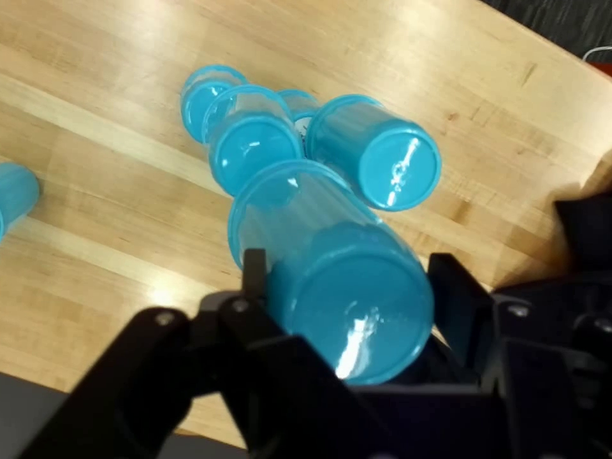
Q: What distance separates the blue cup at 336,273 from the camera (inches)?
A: About 5.9 inches
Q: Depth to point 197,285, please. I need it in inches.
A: About 20.7 inches
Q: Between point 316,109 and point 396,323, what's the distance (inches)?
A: About 10.4 inches
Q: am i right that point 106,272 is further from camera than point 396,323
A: Yes
